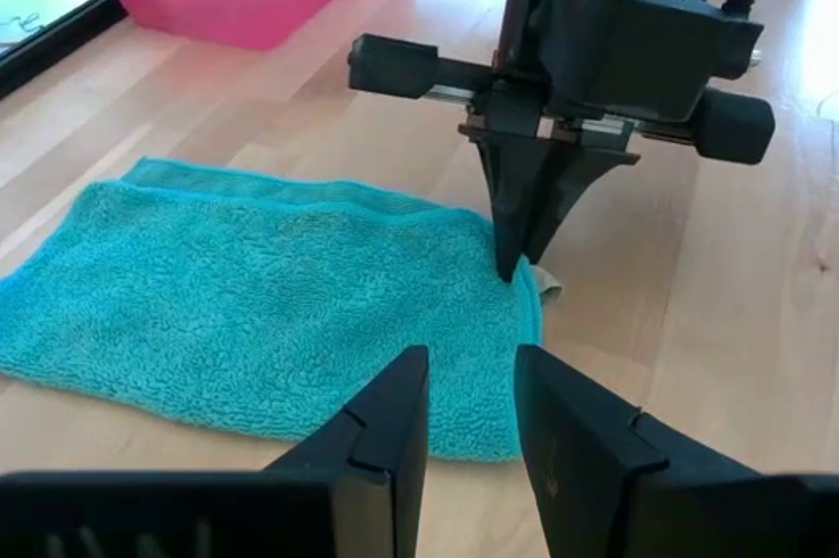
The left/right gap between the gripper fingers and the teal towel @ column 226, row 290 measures 0.113 m to the left.
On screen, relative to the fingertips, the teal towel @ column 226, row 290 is higher.
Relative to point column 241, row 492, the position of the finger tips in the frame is higher.
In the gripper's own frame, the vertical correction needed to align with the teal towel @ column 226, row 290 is 0.038 m down.
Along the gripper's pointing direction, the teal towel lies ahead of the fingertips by 0.159 m.
